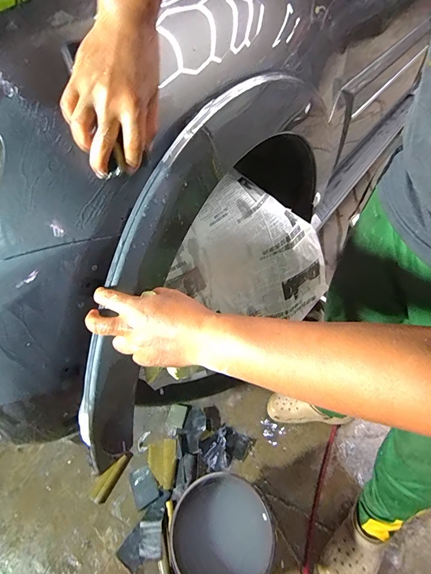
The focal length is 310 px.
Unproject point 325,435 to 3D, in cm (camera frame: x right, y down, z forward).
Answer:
(36.4, 49.4, 104.7)

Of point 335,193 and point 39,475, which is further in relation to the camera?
point 335,193

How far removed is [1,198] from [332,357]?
15.83 inches

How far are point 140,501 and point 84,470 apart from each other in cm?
22.1

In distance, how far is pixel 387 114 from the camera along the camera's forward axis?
5.689ft

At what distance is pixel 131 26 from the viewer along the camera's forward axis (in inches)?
12.44

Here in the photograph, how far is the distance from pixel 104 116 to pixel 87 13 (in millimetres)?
161

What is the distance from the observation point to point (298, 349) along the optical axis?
10.56 inches

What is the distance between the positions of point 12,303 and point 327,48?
1.26 metres

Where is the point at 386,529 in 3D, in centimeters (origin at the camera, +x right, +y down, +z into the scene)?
(41.8, 59.2, 76.8)

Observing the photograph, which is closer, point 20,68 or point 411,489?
point 20,68

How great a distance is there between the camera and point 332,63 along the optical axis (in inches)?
44.27

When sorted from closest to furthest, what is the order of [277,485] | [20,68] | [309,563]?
[20,68] → [309,563] → [277,485]

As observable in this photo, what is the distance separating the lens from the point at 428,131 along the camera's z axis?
281 millimetres

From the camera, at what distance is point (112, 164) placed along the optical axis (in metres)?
0.39

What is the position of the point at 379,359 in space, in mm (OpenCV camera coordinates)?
(121, 54, 232)

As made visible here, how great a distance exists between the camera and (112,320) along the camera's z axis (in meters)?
0.36

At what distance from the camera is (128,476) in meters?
1.01

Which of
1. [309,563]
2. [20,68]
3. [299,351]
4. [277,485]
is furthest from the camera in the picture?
[277,485]

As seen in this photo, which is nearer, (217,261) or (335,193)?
(217,261)

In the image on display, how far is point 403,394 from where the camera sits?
0.22 metres

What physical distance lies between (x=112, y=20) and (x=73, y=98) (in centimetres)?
8.5

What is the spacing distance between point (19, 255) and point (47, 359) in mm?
164
